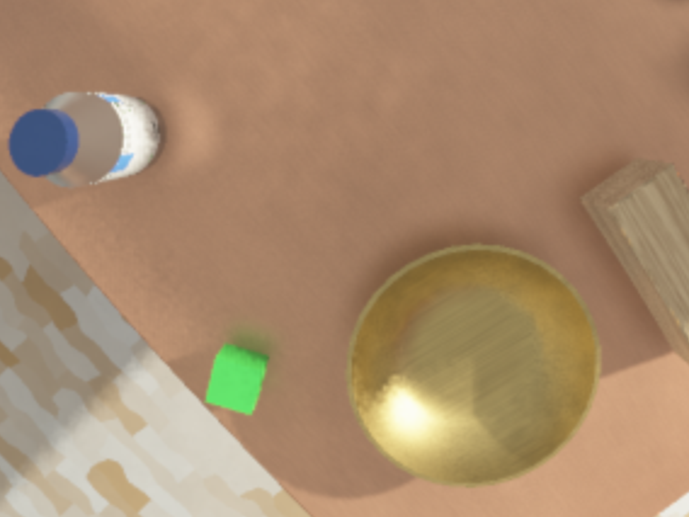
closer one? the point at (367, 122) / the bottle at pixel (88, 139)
bottle at pixel (88, 139)
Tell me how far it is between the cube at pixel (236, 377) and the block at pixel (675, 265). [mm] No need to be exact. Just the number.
257
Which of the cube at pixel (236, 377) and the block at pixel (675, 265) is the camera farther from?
cube
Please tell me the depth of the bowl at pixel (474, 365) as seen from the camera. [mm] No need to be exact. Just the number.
424
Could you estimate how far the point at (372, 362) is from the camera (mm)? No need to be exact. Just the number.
410
